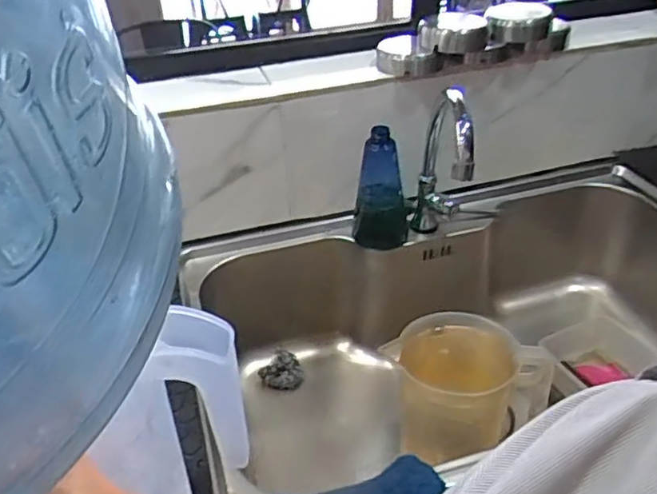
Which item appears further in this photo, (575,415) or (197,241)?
(197,241)

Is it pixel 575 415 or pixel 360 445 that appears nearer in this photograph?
pixel 575 415

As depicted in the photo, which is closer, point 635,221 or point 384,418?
point 384,418

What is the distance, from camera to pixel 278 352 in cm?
101.2

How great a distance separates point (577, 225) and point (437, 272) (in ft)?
0.992

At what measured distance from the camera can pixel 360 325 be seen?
1059 mm

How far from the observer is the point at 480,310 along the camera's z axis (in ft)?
3.732

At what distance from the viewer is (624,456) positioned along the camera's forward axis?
9.96 inches

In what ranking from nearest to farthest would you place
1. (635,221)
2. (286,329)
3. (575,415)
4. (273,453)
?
(575,415) < (273,453) < (286,329) < (635,221)

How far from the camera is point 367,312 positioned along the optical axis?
105.2 cm

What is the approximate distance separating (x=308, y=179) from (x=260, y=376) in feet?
1.047

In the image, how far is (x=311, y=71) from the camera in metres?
0.965

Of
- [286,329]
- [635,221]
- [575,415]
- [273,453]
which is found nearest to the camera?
[575,415]

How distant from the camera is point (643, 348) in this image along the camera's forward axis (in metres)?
1.020

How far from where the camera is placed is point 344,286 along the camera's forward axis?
3.342ft

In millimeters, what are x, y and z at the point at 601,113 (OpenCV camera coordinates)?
(474, -232, 1093)

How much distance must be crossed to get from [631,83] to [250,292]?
29.11 inches

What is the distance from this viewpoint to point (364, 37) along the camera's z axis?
0.960m

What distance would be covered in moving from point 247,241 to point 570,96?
0.583m

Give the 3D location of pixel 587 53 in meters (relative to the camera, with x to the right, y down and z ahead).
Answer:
(0.431, -0.322, 1.050)

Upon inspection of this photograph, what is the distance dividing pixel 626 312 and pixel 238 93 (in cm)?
81.4

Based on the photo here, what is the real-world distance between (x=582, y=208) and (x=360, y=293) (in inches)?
17.44

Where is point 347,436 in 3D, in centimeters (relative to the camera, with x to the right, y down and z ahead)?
(2.8, 28.3, 93.5)
